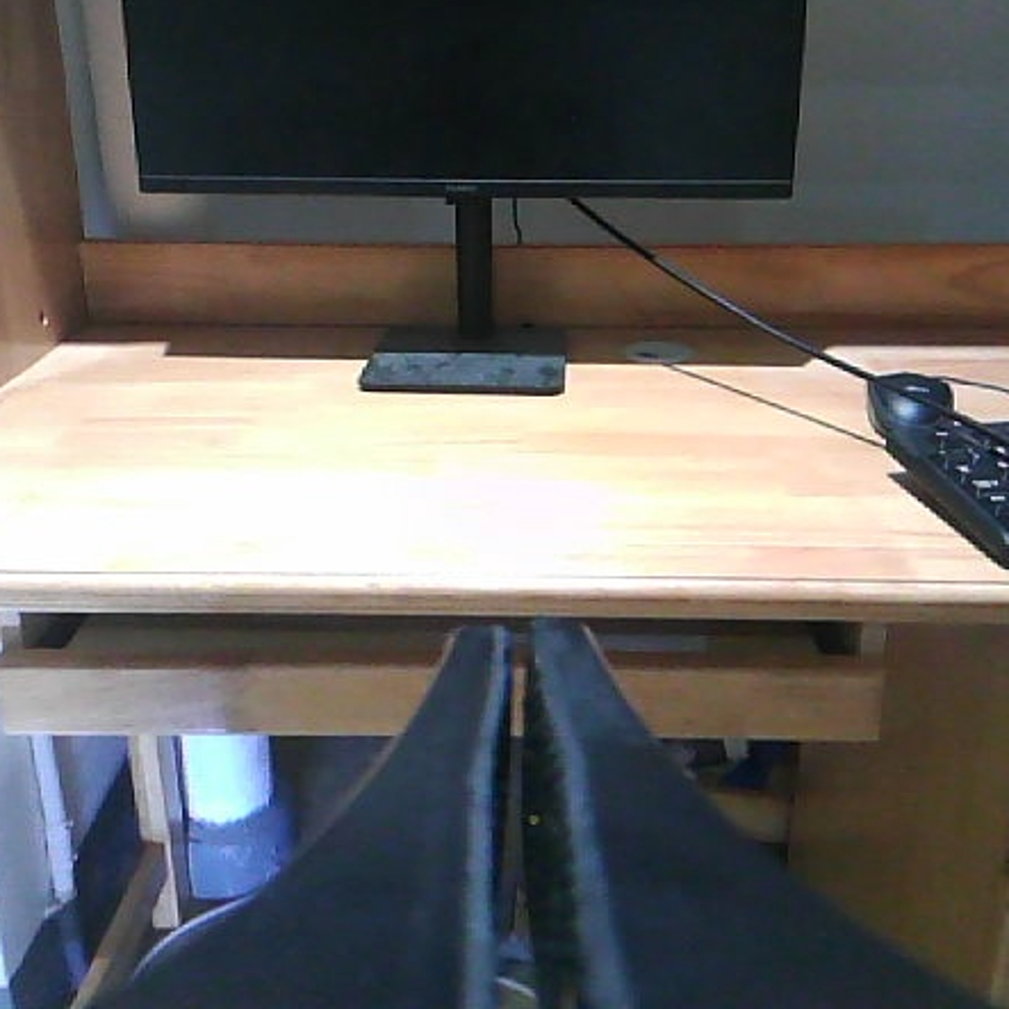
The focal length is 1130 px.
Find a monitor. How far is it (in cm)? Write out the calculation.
Pixel: (465, 53)
Endpoints: (137, 154), (796, 154)
Apparent size = 796 − 137 = 659 px
True size ≈ 53.6 cm
Depth = focal length × true size ÷ apparent size = 1130 × 53.6 ÷ 659 = 91.9 cm
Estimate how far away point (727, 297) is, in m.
1.11
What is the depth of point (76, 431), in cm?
83.5
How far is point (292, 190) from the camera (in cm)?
93.8
